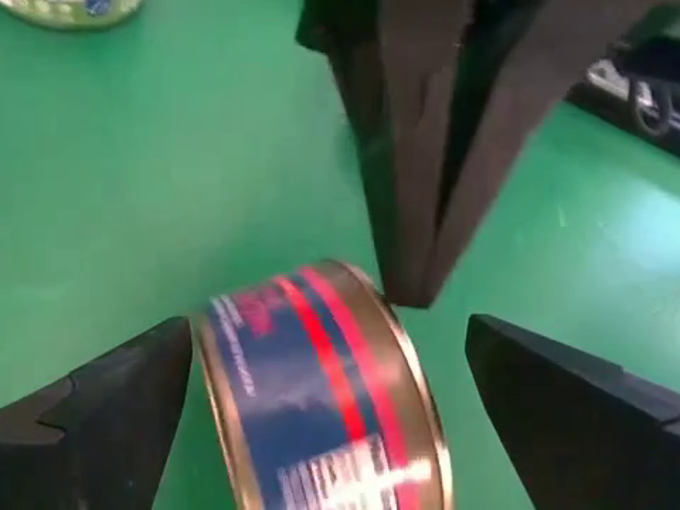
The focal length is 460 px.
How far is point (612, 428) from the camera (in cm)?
6.5
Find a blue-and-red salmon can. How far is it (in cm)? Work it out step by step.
Location: (322, 403)
Opposite edges: (217, 428), (423, 376)
Size in the image = √((423 − 217)² + (428 − 376)²) = 212 px
Real size ≈ 4.2 cm
Depth = focal length × real size ÷ size in the image = 460 × 4.2 ÷ 212 = 9.1 cm
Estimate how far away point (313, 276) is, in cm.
11.1
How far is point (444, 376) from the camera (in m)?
0.20
